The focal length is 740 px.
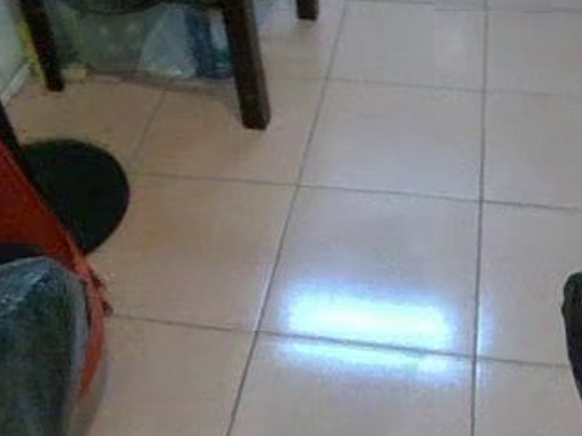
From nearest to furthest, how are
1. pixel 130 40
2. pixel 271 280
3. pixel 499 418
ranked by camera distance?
pixel 499 418, pixel 271 280, pixel 130 40

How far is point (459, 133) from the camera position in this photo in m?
1.153

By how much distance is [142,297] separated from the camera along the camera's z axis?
3.248 ft

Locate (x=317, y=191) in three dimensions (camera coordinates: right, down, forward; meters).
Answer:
(0.040, -0.038, 1.094)

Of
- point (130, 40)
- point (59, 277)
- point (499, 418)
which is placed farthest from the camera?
point (130, 40)

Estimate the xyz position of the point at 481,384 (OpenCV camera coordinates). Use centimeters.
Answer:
(22.5, 19.6, 85.3)

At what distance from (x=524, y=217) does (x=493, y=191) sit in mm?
63

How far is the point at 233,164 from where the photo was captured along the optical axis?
1154mm

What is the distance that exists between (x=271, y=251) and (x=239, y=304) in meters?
0.096

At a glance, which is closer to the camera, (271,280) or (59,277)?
(59,277)

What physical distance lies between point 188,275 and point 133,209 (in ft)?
0.526

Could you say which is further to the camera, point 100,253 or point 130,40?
point 130,40

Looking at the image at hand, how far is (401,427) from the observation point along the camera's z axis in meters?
0.827

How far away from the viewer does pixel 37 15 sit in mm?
1192

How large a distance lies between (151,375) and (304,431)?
8.11 inches

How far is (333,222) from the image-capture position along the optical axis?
3.436 feet

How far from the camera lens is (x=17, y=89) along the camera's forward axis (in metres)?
1.332

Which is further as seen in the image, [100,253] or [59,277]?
[100,253]

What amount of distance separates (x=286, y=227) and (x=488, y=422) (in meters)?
0.392

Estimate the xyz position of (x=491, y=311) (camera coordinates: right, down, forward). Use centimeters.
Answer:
(25.5, 11.8, 91.9)

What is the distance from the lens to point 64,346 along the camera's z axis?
92 mm

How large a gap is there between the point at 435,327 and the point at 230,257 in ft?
0.980

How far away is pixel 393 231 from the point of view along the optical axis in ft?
3.364
